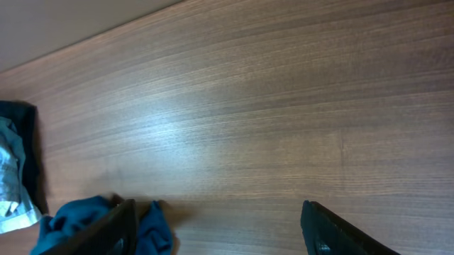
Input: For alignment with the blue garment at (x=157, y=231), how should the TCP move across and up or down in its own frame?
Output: 13.3 cm to the left; 29.7 cm down
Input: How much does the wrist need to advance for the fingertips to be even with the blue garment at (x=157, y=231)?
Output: Around 24.7 cm
